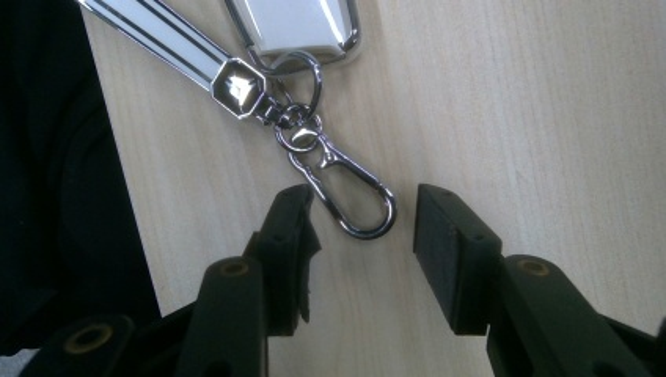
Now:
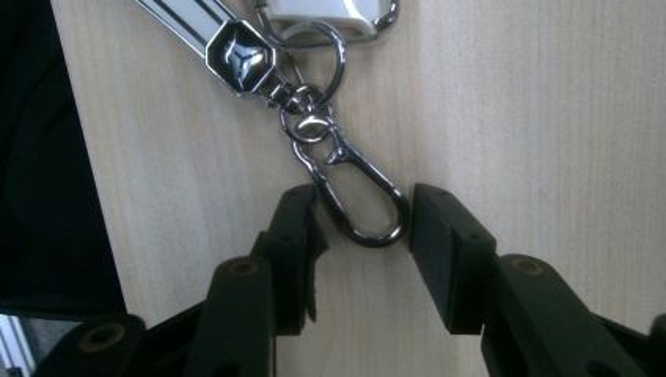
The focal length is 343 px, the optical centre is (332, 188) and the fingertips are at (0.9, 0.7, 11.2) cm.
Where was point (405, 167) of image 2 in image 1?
[389, 165]
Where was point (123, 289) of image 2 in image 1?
[158, 299]
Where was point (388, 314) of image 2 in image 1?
[392, 314]
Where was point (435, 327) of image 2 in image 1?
[440, 327]
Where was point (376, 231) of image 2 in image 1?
[369, 225]
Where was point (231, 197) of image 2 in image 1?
[243, 207]
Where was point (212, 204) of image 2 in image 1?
[228, 216]
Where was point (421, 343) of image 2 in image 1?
[428, 343]
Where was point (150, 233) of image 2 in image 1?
[177, 246]
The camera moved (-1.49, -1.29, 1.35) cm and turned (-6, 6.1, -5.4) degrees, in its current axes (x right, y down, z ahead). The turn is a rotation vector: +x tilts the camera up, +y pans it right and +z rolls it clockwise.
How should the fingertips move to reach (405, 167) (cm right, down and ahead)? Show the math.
In image 1: (389, 165)
Lens distortion: small
With the camera's turn undone = (389, 165) rotated by (6, -6.1, 5.4) degrees = (356, 133)
Shift in x = 356 - 405 = -49 px
Pixels from centre = 356 - 332 = 24 px
Depth = (focal length × move right - pixels from centre × move ahead) / shift = (343 × (-1.49) - 24 × 1.35) / (-49) = (-511.07 - 32.4) / (-49) = -543.47 / (-49) = 11.1 cm
Right of the camera = (x - centre x) × depth / focal length = (405 - 332) × 11.1 / 343 = 2.4 cm
Down from the camera = (y - centre y) × depth / focal length = (167 - 188) × 11.1 / 343 = -0.7 cm
From the fingertips = (right, down, depth) - fingertips = (2.4, -0.7, 11.1) - (0.9, 0.7, 11.2) = (1.5, -1.4, -0.1) cm
Is that point where the fingertips would close? maybe
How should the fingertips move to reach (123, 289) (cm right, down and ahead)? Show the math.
In image 1: (158, 299)
Lens distortion: small
With the camera's turn undone = (158, 299) rotated by (6, -6.1, 5.4) degrees = (106, 247)
Shift in y = 247 - 289 = -42 px
Pixels from centre = 247 - 188 = 59 px
Depth = (focal length × move down - pixels from centre × move ahead) / shift = (343 × (-1.29) - 59 × 1.35) / (-42) = (-442.47 - 79.65) / (-42) = -522.12 / (-42) = 12.4 cm
Right of the camera = (x - centre x) × depth / focal length = (123 - 332) × 12.4 / 343 = -7.6 cm
Down from the camera = (y - centre y) × depth / focal length = (289 - 188) × 12.4 / 343 = 3.7 cm
From the fingertips = (right, down, depth) - fingertips = (-7.6, 3.7, 12.4) - (0.9, 0.7, 11.2) = (-8.5, 3.0, 1.2) cm
Is that point where the fingertips would close? no
